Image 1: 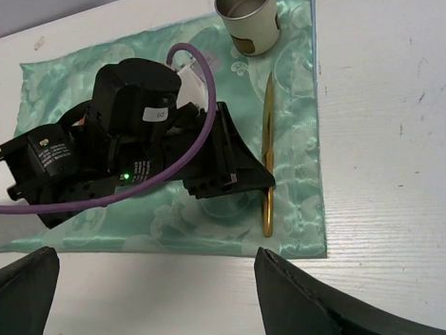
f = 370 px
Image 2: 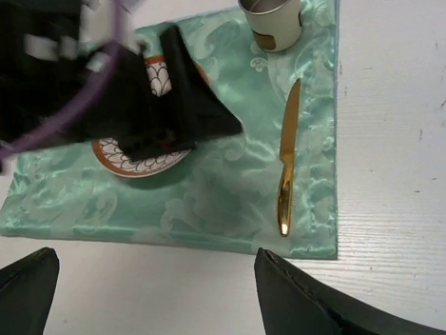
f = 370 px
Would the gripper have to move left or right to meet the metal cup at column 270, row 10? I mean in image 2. Right
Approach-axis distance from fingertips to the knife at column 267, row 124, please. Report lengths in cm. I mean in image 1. 32cm
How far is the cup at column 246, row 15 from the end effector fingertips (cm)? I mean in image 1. 43cm
